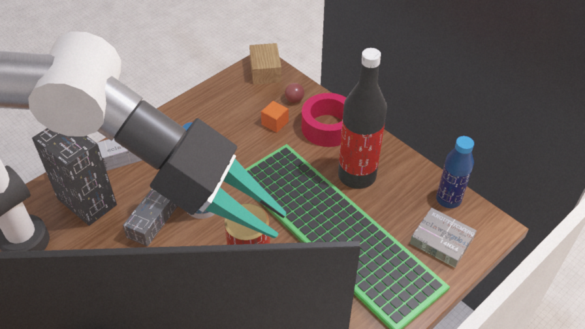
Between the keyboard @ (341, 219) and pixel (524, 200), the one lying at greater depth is pixel (524, 200).
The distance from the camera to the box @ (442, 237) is 1.2m.
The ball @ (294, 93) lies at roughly 1.4m from the camera.
